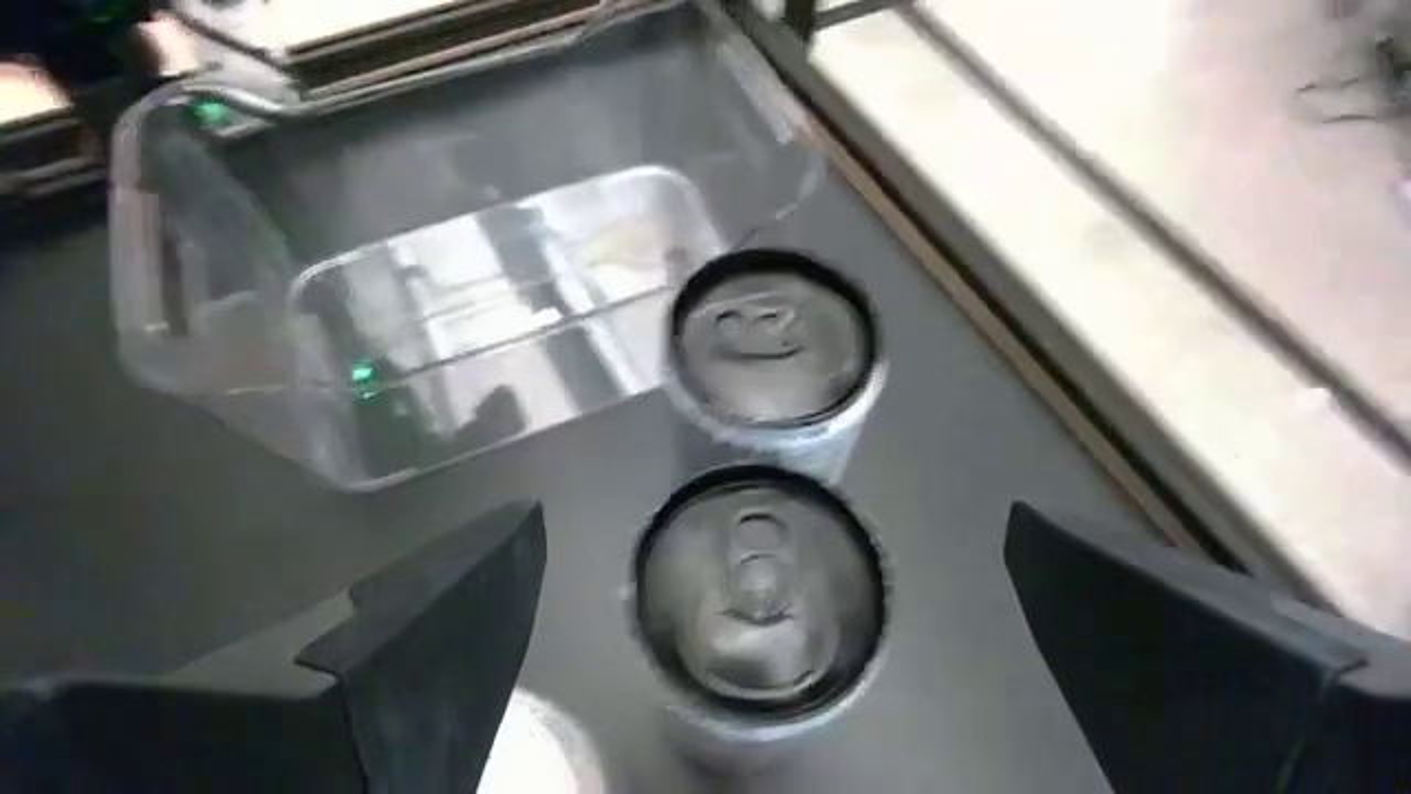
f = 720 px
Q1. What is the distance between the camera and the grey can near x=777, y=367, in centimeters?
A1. 18.1 cm

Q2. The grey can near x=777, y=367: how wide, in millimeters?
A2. 54 mm

